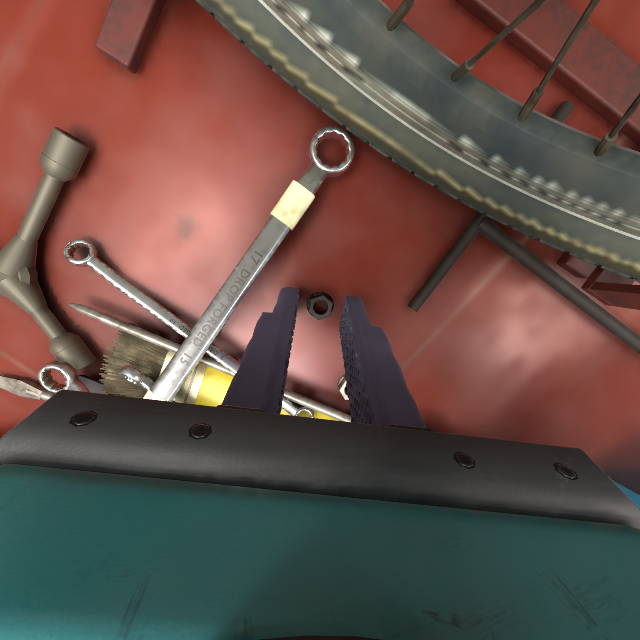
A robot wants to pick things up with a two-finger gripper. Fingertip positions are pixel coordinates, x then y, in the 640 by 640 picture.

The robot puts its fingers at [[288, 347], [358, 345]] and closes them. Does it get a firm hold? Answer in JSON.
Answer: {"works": false, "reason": "misses"}

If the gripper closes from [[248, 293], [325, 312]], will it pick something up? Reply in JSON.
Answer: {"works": false, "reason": "finger_hits_object"}

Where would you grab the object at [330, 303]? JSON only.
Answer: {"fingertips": [[292, 309], [348, 300]]}

